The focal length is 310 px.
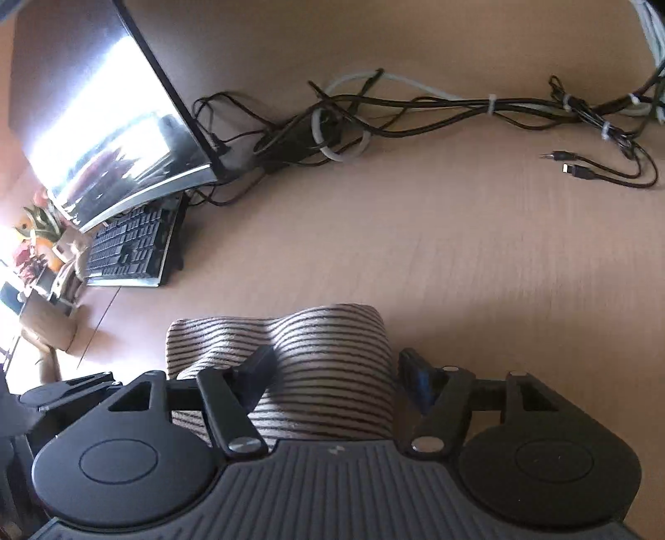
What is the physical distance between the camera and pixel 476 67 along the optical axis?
22.7cm

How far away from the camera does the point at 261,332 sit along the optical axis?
0.474ft

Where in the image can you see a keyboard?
[129, 245]

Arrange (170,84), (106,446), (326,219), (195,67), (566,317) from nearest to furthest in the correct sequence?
1. (106,446)
2. (566,317)
3. (170,84)
4. (326,219)
5. (195,67)

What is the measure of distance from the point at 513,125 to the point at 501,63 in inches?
2.53

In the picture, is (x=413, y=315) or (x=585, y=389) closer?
(x=585, y=389)

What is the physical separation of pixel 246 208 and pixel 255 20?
237mm

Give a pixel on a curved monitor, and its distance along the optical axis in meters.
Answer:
(104, 116), 0.211 meters

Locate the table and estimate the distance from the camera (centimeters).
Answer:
[457, 249], 19.1 centimeters

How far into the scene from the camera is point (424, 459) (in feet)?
0.174

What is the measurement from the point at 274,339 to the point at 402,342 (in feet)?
0.245

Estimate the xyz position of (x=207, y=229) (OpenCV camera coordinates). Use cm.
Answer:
(-17.1, -6.8, 38.2)

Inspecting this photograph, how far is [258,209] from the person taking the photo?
34.3 cm

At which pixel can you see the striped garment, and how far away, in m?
(328,353), 0.121 m

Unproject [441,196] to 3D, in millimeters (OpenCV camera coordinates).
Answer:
(81, -65, 224)

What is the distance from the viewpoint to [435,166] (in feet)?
0.814

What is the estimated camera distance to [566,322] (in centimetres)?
13.1

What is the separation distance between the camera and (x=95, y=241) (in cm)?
55.7

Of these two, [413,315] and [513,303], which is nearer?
[513,303]

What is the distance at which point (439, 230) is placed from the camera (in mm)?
207

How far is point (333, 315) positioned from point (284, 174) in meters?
0.284
